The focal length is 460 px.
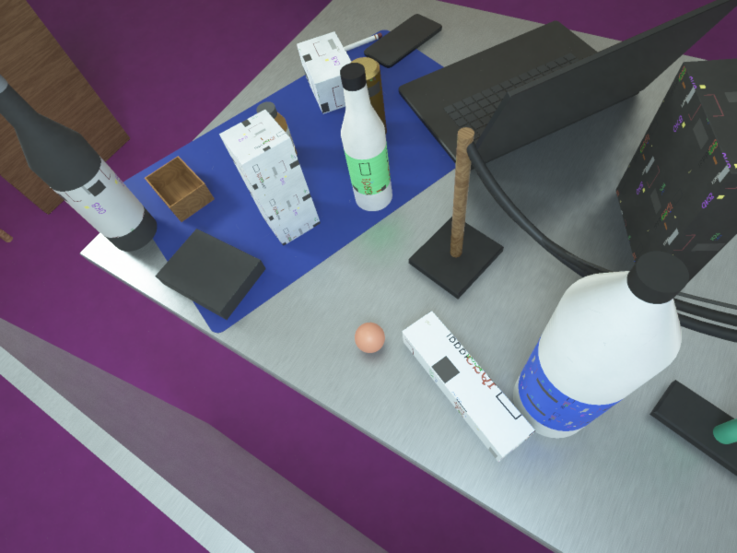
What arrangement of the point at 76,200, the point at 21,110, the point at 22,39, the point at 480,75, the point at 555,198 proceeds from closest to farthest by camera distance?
the point at 21,110 → the point at 76,200 → the point at 555,198 → the point at 480,75 → the point at 22,39

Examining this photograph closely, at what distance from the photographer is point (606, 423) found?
0.534 metres

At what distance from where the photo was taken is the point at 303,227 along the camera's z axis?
0.709 metres

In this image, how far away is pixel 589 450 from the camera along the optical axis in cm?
52.3

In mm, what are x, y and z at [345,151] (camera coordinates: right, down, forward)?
(-31, -172, 634)

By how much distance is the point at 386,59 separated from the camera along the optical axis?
894mm

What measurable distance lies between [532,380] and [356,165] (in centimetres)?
36.4

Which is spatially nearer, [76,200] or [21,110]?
[21,110]

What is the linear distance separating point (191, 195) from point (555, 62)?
26.75 inches

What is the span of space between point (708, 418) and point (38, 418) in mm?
1699

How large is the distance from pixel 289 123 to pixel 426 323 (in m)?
0.487

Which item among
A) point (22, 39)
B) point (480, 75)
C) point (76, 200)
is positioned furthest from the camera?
point (22, 39)

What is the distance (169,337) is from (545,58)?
1.331 m

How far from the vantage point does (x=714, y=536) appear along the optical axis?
0.470 m

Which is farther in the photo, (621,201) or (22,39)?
(22,39)

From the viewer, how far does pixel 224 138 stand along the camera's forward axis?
58.3 cm

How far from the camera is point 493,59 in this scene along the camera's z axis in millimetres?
851

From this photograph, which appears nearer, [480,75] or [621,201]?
[621,201]

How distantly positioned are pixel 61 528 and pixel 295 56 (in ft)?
4.503

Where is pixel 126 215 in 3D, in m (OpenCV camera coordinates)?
(-0.364, -0.092, 0.692)

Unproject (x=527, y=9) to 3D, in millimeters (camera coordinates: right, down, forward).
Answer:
(739, -1239, 2135)

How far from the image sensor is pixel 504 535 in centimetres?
112.8

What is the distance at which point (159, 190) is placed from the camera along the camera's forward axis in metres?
0.801
